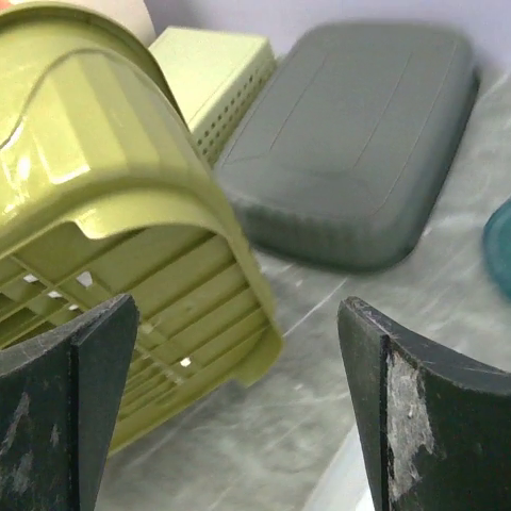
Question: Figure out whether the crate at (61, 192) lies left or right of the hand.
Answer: Left.

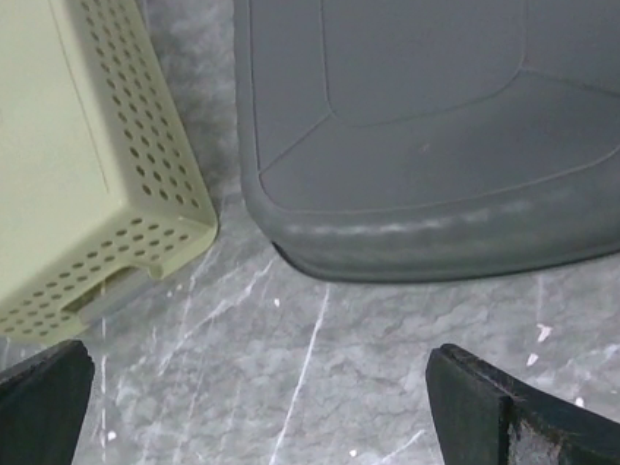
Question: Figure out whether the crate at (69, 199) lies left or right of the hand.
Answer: Left.

